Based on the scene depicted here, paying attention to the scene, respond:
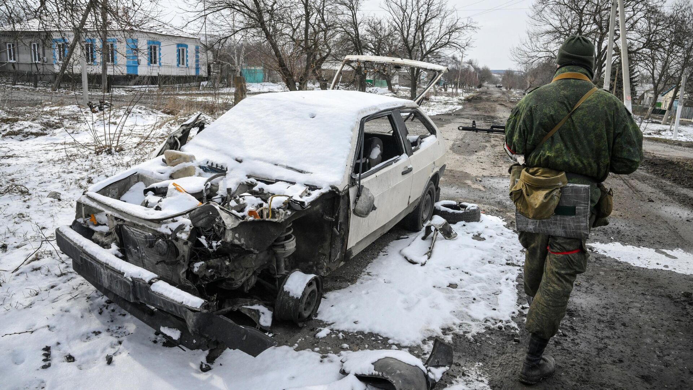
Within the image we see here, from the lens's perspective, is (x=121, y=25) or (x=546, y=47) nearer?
(x=121, y=25)

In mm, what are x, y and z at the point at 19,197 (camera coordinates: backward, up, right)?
(-5492, -35, -4187)

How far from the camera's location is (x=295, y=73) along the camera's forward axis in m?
14.7

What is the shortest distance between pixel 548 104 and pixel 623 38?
975 centimetres

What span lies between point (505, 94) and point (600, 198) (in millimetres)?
74739

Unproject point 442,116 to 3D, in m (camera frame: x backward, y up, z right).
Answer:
(-23.02, 4.19, 5.14)

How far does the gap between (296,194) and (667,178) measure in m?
9.50

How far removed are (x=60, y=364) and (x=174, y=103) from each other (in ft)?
36.9

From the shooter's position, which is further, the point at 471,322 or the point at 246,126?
the point at 246,126

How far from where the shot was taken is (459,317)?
137 inches

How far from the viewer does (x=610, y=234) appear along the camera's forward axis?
17.8 feet

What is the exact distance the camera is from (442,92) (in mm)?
67375

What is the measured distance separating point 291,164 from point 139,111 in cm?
1143

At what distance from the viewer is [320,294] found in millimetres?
3365

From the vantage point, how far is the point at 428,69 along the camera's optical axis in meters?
5.93

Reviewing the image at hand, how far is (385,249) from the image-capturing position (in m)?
4.77

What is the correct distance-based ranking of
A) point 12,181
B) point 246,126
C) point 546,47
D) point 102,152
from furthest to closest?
point 546,47 > point 102,152 > point 12,181 > point 246,126

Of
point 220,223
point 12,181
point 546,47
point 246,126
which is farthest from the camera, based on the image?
point 546,47

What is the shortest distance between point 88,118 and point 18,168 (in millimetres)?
5771

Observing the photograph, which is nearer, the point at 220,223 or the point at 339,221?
the point at 220,223

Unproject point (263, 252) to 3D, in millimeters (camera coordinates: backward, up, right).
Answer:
(-3064, -414, -592)

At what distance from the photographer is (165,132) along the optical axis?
10.4m

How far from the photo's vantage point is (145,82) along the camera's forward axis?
19828 millimetres
